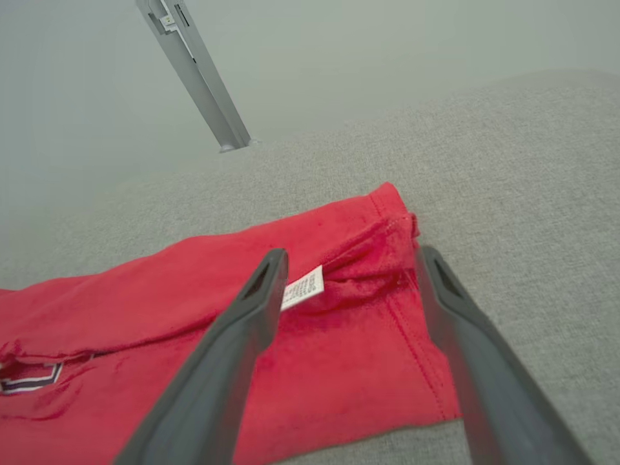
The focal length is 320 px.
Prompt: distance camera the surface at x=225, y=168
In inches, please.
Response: 14.4

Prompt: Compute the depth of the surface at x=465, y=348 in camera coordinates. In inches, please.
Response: 2.7

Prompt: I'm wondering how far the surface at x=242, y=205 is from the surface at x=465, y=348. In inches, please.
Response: 9.7

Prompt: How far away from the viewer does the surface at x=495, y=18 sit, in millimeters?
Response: 551

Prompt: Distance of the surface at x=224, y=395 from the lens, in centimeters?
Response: 6.5

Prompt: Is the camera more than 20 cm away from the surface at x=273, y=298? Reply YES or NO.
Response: NO

